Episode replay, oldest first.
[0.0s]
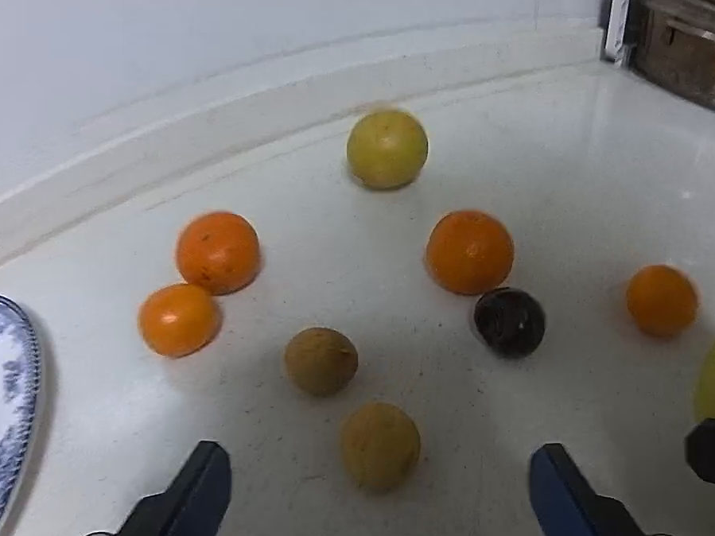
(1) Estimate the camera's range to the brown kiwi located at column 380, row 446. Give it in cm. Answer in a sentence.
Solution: The brown kiwi located at column 380, row 446 appears at a camera distance of 15.2 centimeters.
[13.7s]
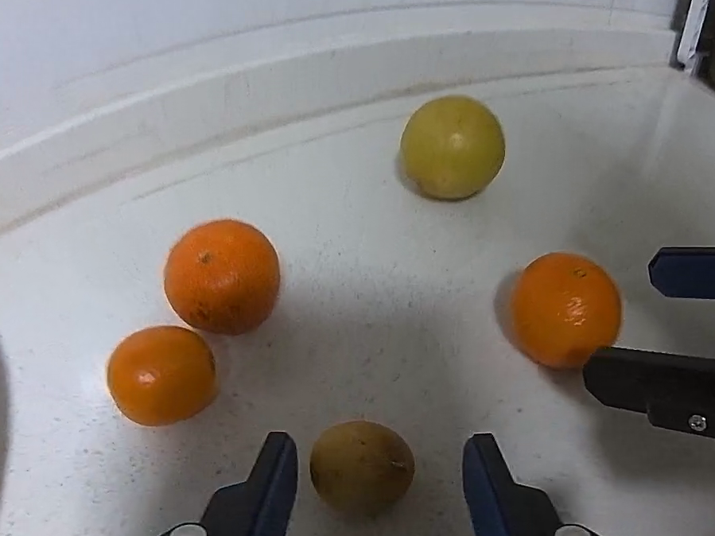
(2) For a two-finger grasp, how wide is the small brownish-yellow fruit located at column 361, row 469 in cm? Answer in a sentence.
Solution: Side to side, the width of the small brownish-yellow fruit located at column 361, row 469 is about 2.7 centimeters.
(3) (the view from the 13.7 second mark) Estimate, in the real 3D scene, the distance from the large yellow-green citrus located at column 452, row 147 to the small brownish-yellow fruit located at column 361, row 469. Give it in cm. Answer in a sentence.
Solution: The estimated distance from the small brownish-yellow fruit located at column 361, row 469 to the large yellow-green citrus located at column 452, row 147 is 14.4 centimeters.
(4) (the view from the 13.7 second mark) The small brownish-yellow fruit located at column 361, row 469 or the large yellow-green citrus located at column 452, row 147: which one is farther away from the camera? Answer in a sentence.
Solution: Given the small brownish-yellow fruit located at column 361, row 469 and the large yellow-green citrus located at column 452, row 147, the farther one from the lens is the large yellow-green citrus.
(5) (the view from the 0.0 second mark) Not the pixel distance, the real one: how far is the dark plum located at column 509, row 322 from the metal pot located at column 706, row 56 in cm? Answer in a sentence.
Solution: The actual distance between the dark plum located at column 509, row 322 and the metal pot located at column 706, row 56 is close to 47.3 centimeters.
